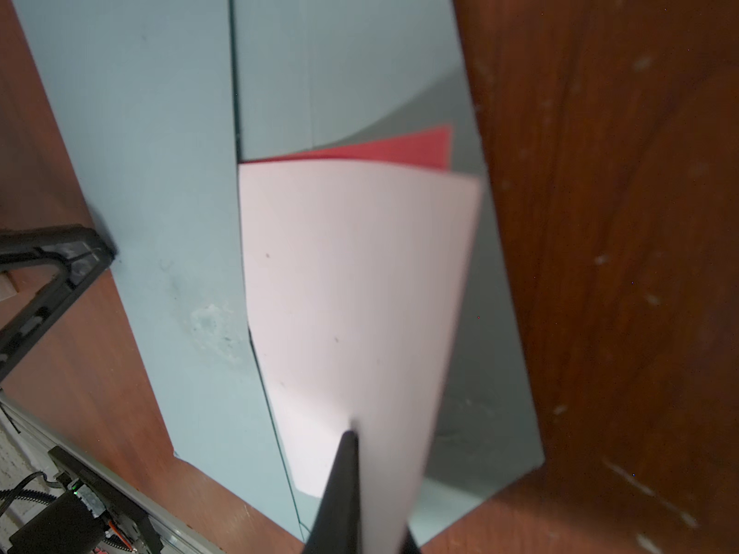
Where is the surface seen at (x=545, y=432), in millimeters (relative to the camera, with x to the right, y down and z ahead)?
(39, 33, 72)

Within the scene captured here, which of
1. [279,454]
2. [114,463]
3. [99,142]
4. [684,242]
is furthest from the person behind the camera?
[114,463]

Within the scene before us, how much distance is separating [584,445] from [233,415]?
0.406ft

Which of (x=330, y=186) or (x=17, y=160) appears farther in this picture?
(x=17, y=160)

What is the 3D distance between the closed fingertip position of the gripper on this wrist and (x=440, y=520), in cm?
3.6

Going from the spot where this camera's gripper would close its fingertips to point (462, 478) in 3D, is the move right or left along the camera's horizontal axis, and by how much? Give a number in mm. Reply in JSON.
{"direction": "right", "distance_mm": 30}

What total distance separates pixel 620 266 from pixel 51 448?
61.6 centimetres

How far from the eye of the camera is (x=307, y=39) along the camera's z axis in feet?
0.195

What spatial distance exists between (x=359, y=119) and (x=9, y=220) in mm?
226

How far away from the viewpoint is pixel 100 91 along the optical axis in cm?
9.1

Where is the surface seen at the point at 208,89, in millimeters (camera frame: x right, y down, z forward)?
(-39, -43, 73)

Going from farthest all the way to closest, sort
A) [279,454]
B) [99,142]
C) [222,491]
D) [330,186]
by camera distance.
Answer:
[222,491], [279,454], [99,142], [330,186]

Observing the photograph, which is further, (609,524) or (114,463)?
(114,463)

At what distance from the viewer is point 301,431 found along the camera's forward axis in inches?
4.44

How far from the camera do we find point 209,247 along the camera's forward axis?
0.096 meters

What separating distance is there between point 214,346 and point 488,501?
0.102 metres

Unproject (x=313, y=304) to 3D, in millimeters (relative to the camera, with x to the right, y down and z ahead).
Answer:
(-16, 7, 86)

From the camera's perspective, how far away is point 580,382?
64mm

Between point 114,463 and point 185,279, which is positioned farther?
point 114,463

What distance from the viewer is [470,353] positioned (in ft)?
0.236

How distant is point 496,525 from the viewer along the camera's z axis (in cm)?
9.1

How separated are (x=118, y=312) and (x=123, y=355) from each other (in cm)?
3.3

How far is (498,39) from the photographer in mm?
48

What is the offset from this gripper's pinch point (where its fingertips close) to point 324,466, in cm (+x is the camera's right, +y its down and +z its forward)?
(-1.2, 1.7, 2.0)

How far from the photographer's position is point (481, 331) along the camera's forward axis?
0.226 ft

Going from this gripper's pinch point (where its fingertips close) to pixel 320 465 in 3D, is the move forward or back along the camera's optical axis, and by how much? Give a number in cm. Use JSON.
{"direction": "forward", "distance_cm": 2.1}

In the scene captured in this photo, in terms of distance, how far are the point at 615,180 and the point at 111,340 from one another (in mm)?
218
